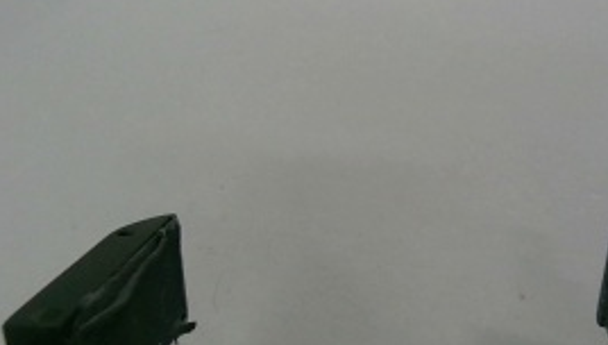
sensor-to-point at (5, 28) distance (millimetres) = 230
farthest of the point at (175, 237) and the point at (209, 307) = point at (209, 307)
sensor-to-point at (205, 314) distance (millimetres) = 137
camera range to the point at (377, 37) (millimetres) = 212
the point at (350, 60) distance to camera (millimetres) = 204
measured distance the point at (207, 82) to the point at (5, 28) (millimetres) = 100
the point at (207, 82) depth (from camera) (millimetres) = 200
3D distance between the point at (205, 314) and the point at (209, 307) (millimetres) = 2
